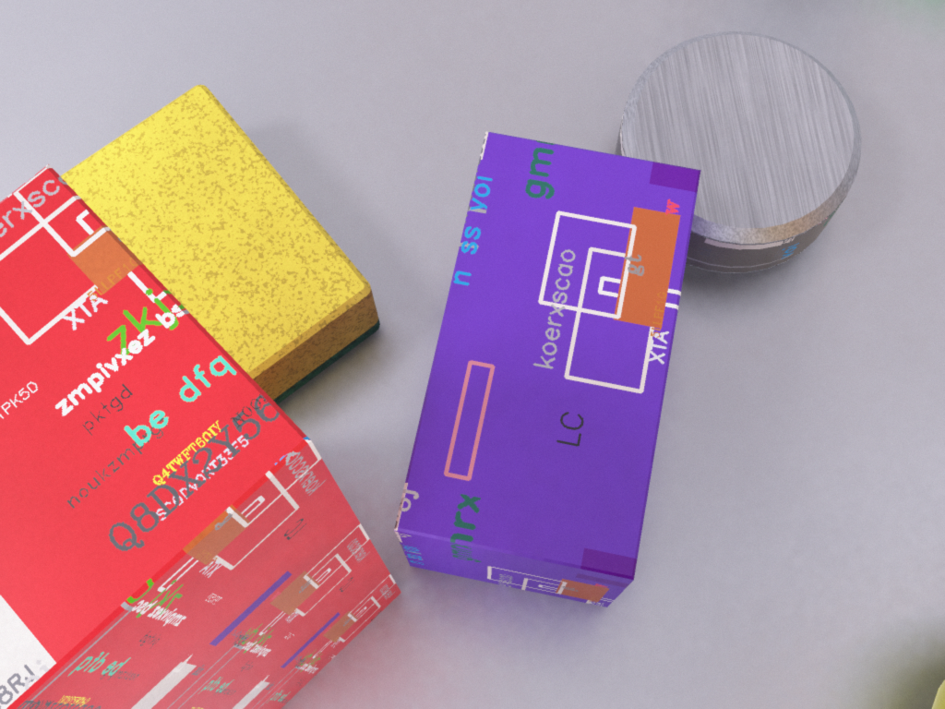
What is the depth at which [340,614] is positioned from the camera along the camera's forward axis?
0.333 meters

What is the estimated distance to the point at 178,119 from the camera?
1.335ft

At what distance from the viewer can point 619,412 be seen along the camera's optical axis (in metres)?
0.335

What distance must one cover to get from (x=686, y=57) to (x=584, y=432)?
0.161 m

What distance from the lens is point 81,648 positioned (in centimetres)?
17.9

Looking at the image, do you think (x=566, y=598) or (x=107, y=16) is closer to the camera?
(x=566, y=598)

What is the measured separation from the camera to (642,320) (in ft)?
1.127

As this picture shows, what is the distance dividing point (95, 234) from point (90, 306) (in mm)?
13

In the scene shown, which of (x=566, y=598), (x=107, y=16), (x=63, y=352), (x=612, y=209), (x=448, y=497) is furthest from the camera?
(x=107, y=16)

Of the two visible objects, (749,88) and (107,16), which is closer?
(749,88)

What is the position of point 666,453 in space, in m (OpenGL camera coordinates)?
(0.069, -0.035, -0.408)

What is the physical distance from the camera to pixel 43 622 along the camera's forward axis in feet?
0.589

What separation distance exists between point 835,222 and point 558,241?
139 mm

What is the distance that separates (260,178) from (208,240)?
0.028 metres

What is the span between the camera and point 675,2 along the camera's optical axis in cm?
46.5

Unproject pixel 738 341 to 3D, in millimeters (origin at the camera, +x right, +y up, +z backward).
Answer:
(97, 5, -420)

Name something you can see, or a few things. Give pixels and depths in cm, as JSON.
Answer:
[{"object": "can", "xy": [747, 144], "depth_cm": 40.6}, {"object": "box", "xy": [550, 371], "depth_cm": 33.9}]

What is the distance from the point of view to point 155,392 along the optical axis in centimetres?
19.1
